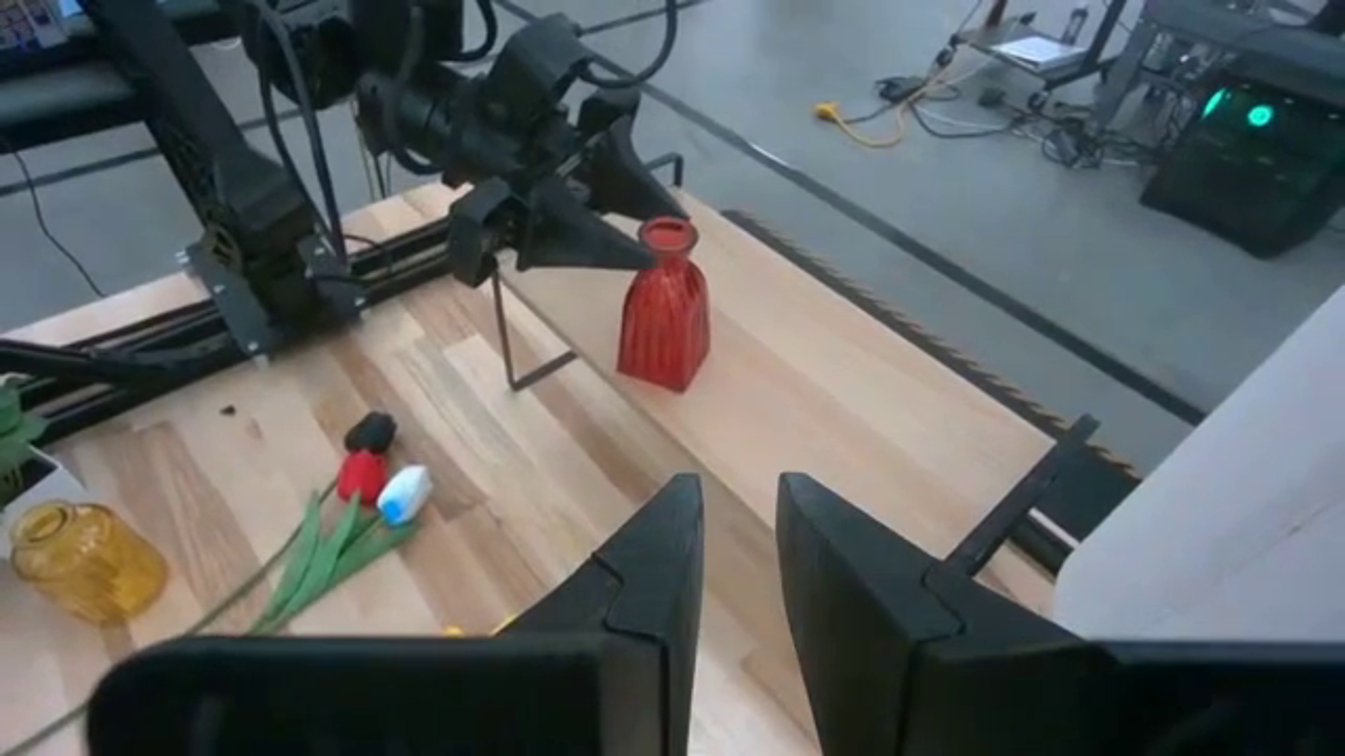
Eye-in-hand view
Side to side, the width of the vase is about 55 mm.
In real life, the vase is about 114 mm long.
